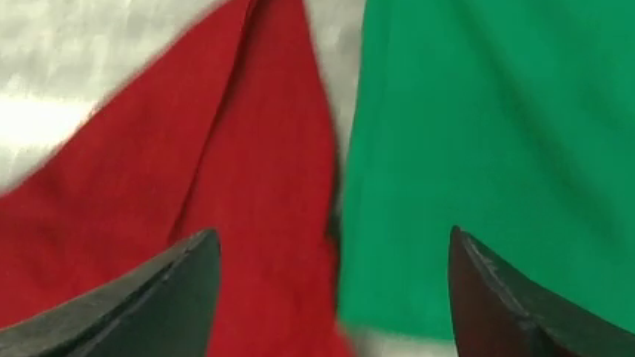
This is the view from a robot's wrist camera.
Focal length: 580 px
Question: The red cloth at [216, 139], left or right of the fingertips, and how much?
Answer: left 72 mm

